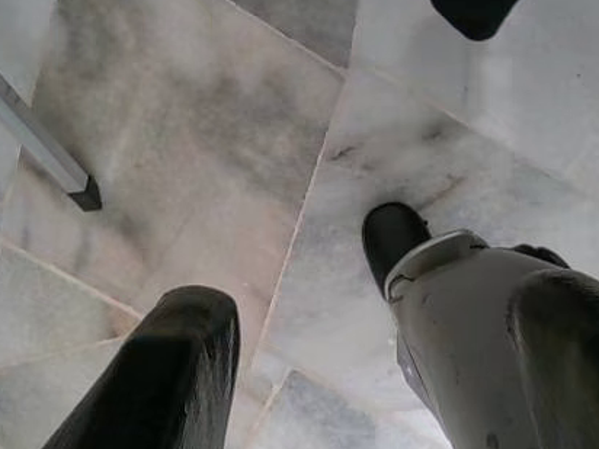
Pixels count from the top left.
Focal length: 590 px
What depth would a depth sensor at the camera report for the pale marble floor seen at (211, 112) (meters)?
0.633 meters.
What distance is there between the spot at (28, 363) and the pale marble floor seen at (211, 112) (meters)?
0.359 meters.
Depth estimate for the spot at (249, 257), please. In meters, please.
0.639 meters.
Tell me the distance between the camera and the spot at (271, 391). In meters, please.
0.647 meters.
What's the distance from my viewpoint to the spot at (140, 385) (meters)?
0.066 meters.
Between the spot at (28, 363) and the spot at (134, 353), which is at greater depth?
The spot at (28, 363).
